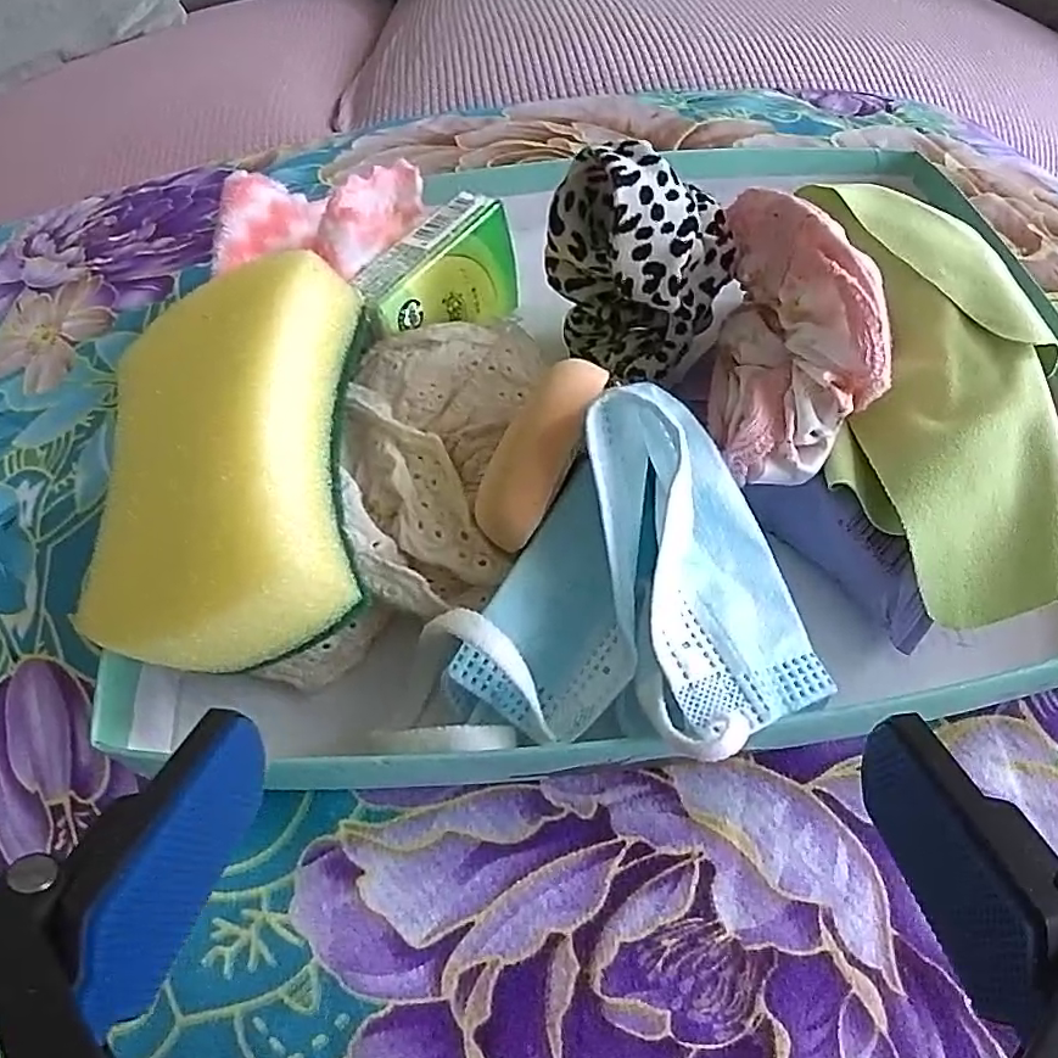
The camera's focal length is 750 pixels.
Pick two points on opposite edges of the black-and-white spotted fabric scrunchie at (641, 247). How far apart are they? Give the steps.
True size ≈ 5.1 cm
Opposite edges: (551, 210), (711, 312)
Apparent size = sqrt((711 - 551)^2 + (312 - 210)^2) = 190 px
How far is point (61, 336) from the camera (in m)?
0.296
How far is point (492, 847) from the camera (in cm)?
16.3
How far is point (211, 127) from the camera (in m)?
0.458
